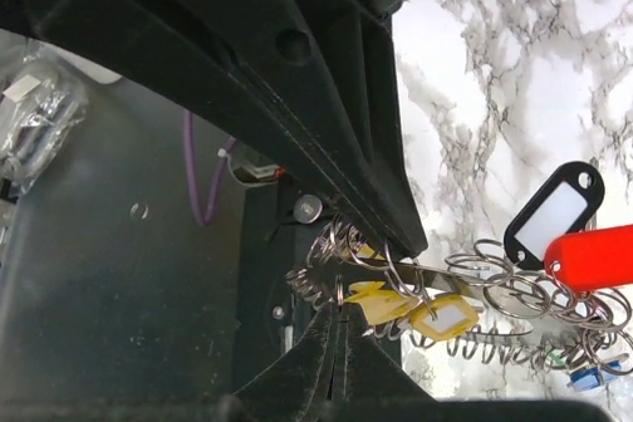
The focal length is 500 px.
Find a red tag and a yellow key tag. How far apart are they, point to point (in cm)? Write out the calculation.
Red tag: pixel (631, 254), depth ≈ 17.6 cm
Yellow key tag: pixel (382, 304), depth ≈ 16.8 cm
Difference in the image plane ≈ 9.2 cm
Depth difference = 17.6 - 16.8 = 0.8 cm
Total distance = sqrt(difference in the image plane^2 + depth difference^2) = sqrt(9.2^2 + 0.8^2) = 9.2 cm
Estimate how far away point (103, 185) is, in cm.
60.8
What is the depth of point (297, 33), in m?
0.12
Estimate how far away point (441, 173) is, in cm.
43.6
